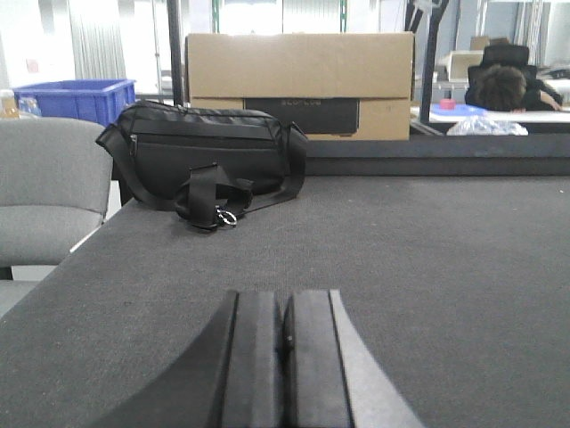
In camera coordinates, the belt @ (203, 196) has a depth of 62.4 centimetres.
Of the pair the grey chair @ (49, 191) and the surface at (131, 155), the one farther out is the grey chair @ (49, 191).
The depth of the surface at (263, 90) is 87.6 centimetres.
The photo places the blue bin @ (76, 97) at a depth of 134.3 centimetres.
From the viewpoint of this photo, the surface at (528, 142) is 87.8 centimetres away.
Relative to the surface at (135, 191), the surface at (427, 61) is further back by 90.9 centimetres.
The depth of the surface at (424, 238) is 60.5 centimetres.
